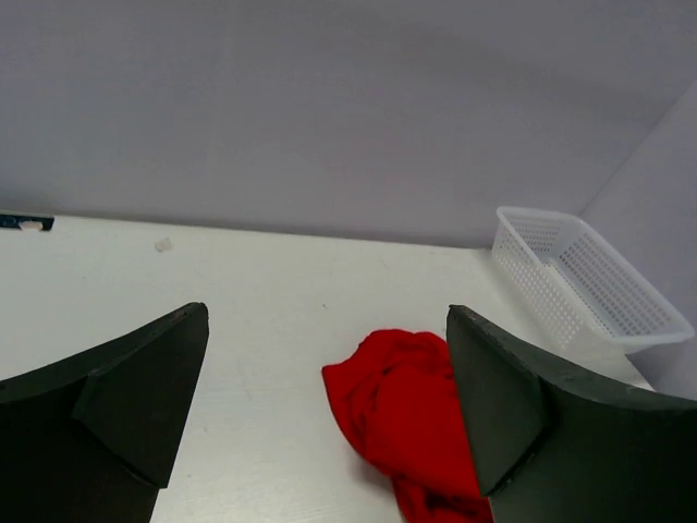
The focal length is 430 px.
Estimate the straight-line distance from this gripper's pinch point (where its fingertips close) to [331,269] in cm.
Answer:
59.0

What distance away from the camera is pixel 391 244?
0.85m

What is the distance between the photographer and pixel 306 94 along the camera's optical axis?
0.61m

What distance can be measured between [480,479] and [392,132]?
25.47 inches

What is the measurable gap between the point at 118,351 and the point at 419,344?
1.794 ft

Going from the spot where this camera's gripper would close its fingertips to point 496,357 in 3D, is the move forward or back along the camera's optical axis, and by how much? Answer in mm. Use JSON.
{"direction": "back", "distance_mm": 49}

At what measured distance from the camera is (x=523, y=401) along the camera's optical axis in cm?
8.5

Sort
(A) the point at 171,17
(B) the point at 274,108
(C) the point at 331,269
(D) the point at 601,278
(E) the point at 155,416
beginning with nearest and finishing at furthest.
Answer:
(E) the point at 155,416
(A) the point at 171,17
(B) the point at 274,108
(C) the point at 331,269
(D) the point at 601,278

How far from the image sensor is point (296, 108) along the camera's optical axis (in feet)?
2.05

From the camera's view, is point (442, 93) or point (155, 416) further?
point (442, 93)

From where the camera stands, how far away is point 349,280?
733mm

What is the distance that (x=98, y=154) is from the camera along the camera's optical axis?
59.6cm

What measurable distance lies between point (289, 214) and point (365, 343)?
28.1 centimetres

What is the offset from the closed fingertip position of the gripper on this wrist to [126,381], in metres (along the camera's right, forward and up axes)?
(-0.042, -0.055, -0.009)

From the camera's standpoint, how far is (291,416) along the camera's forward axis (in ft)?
1.70

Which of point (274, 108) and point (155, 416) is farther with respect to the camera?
point (274, 108)

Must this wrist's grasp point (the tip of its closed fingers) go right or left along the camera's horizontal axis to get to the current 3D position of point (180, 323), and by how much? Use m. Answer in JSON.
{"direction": "left", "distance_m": 0.042}

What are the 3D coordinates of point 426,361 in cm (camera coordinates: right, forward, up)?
(12.0, 59.7, -13.3)

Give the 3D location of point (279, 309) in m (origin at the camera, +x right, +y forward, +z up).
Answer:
(-0.090, 0.637, -0.066)

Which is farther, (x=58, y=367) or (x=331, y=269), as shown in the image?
(x=331, y=269)

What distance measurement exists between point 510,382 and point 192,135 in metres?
0.61

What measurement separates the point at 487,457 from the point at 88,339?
0.53 m

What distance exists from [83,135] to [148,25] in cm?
17.7

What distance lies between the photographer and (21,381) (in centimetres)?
8.0

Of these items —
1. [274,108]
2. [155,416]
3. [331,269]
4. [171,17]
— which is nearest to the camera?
[155,416]

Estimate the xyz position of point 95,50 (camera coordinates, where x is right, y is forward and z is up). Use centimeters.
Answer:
(-29.3, 50.6, 25.7)

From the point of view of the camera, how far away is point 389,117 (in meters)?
0.68
